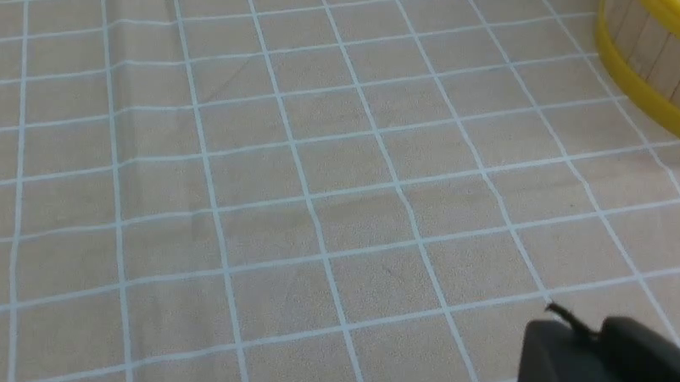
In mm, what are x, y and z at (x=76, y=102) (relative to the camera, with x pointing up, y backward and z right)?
(50, -428, -150)

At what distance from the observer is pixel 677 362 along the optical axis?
3.99 inches

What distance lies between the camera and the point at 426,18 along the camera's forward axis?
1.636 ft

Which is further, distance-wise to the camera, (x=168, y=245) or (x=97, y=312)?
(x=168, y=245)

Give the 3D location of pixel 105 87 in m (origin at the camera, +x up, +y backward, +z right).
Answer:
(0.060, -0.438, -0.136)

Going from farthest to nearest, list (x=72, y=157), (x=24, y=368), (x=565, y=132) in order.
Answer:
(x=565, y=132), (x=72, y=157), (x=24, y=368)

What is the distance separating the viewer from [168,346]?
0.331 meters

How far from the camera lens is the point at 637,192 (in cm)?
40.9

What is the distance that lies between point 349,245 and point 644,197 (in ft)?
0.513

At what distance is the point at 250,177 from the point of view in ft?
1.308

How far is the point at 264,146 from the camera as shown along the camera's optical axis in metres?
0.414

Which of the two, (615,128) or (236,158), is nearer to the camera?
(236,158)

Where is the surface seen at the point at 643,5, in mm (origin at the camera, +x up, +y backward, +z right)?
(102, -432, 165)

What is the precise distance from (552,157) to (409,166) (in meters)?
0.078

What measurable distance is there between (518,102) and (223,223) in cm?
18.8

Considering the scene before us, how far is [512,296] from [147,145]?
0.203 m

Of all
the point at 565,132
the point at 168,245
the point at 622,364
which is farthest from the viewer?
the point at 565,132

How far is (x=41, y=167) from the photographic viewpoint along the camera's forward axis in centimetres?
39.4

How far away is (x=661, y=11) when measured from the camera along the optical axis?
419 mm

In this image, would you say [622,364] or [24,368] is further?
[24,368]

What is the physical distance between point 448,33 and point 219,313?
24.6 cm

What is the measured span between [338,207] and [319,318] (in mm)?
66

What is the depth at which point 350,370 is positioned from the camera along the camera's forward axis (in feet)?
1.081
